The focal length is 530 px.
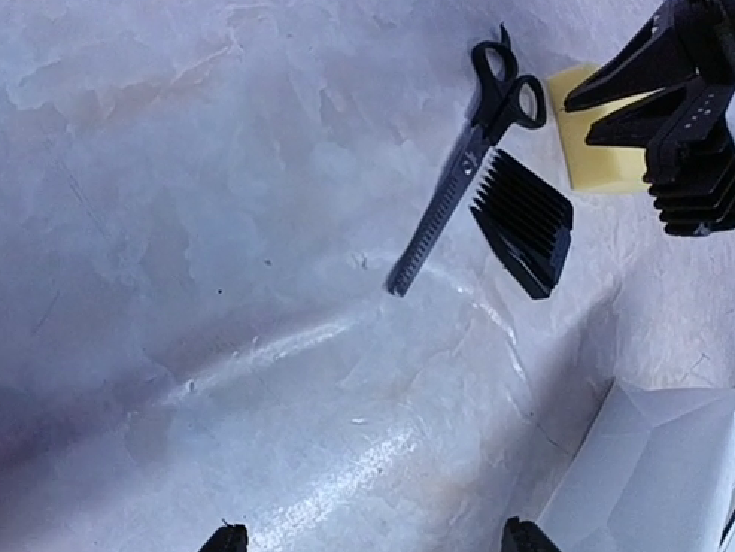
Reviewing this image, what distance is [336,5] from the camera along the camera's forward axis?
193 mm

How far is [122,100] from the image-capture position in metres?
0.140

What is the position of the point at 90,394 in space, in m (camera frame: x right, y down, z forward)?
(-0.075, 0.031, 0.126)

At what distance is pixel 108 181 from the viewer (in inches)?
5.34

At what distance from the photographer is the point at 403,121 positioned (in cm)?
20.6

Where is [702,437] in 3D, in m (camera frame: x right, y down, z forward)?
(0.148, 0.070, 0.192)

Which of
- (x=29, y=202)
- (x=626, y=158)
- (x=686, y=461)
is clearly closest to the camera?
(x=29, y=202)

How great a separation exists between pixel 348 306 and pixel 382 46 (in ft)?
0.359

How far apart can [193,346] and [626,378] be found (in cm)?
26.2

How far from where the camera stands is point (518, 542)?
0.271 feet

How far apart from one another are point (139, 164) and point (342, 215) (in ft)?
0.234

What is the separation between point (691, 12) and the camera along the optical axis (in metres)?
0.160

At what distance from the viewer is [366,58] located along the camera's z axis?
0.653 ft

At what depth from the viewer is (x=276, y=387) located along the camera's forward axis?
0.160 m

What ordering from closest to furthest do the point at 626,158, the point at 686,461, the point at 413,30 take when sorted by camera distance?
the point at 686,461
the point at 413,30
the point at 626,158

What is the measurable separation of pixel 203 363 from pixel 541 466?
17.1 centimetres

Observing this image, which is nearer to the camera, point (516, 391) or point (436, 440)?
point (436, 440)

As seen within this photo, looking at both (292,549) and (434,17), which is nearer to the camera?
(292,549)

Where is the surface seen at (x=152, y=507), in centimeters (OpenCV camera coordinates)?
(-6.1, 6.5, 13.1)

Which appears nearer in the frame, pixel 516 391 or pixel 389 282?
pixel 389 282

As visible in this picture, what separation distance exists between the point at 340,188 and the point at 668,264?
29.6cm

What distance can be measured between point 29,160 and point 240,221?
0.067 m

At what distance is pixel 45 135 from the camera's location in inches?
4.94
